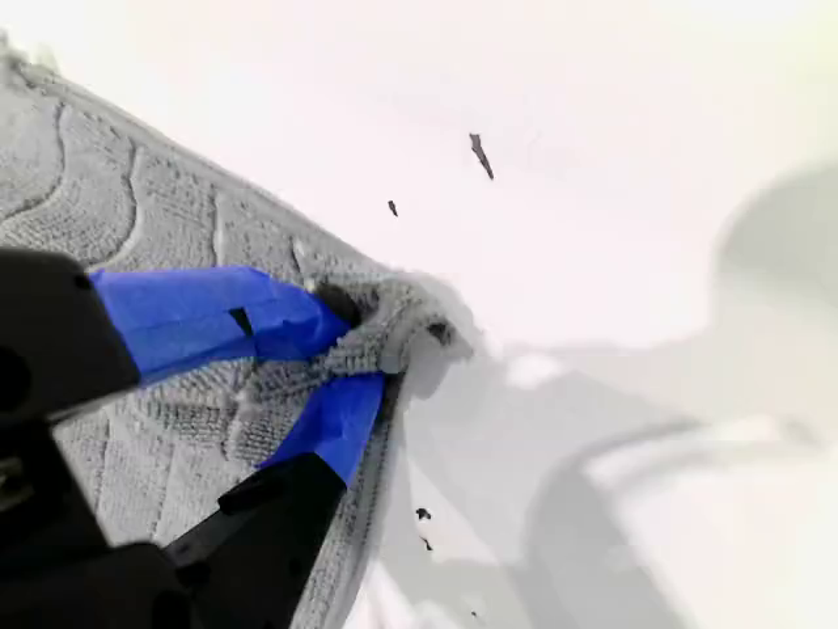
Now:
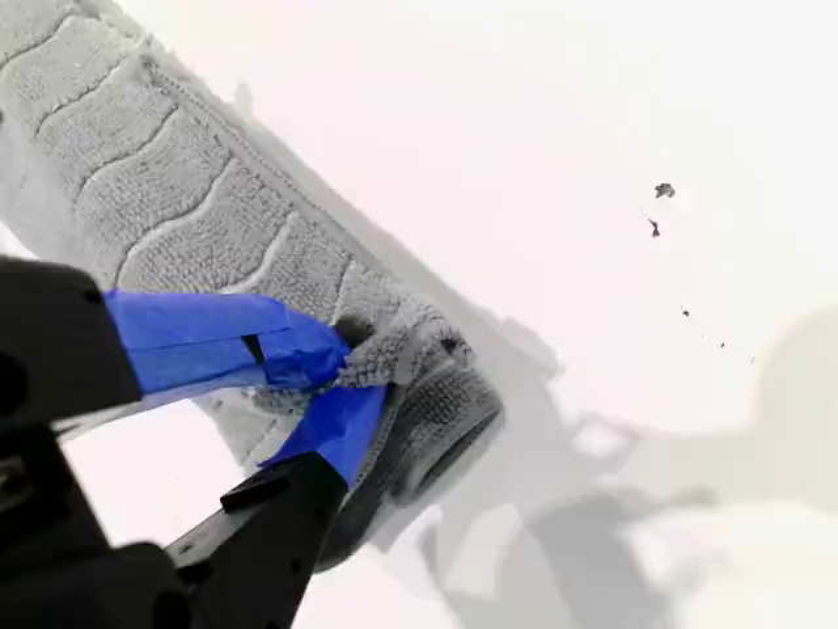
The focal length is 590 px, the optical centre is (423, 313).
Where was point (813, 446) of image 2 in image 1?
out of view
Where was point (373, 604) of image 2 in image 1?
out of view
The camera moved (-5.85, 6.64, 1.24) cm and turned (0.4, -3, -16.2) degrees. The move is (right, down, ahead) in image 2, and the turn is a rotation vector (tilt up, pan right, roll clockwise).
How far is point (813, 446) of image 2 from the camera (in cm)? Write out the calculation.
In image 1: out of view, so can't triangulate
Depth by eye: about 13.4 cm
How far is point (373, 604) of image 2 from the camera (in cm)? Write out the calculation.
In image 1: out of view, so can't triangulate
Depth by eye: about 20.0 cm
